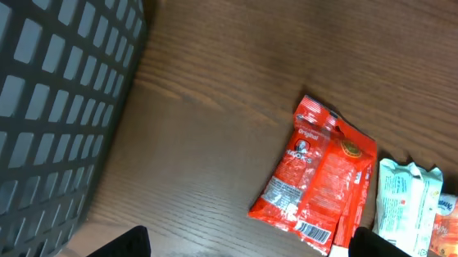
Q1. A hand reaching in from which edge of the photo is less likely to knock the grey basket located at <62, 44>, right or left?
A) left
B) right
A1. B

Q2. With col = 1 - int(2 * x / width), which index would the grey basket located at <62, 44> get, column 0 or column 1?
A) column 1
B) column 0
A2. A

